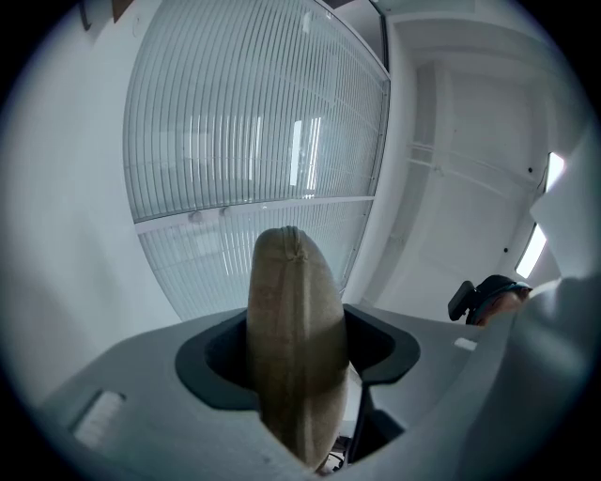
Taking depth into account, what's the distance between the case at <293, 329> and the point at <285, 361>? 0.7 inches.
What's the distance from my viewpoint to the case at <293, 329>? 2.7 inches.
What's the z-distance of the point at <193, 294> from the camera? 19.5 inches.
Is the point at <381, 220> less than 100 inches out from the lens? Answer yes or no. Yes.
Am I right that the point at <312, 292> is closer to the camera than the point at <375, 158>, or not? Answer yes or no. Yes.
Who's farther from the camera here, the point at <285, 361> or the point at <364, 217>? The point at <364, 217>.
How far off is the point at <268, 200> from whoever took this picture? 21.8 inches.
